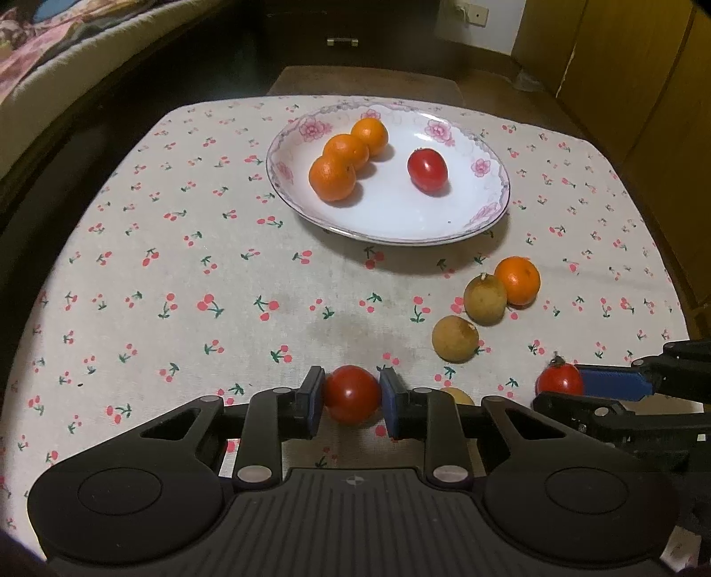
<question>In this picture, how far from the camera is the red tomato at pixel (351, 391) in inches?</question>
<answer>The red tomato at pixel (351, 391) sits about 5.5 inches away.</answer>
<question>Could you tell me the width of the red tomato at pixel (351, 391) in inches?</question>
<answer>Just about 1.0 inches.</answer>
<question>What is the true 3D distance from the red tomato at pixel (351, 391) to the flowered white plate at pixel (386, 209) in inches?</question>
<answer>I get 5.9 inches.</answer>
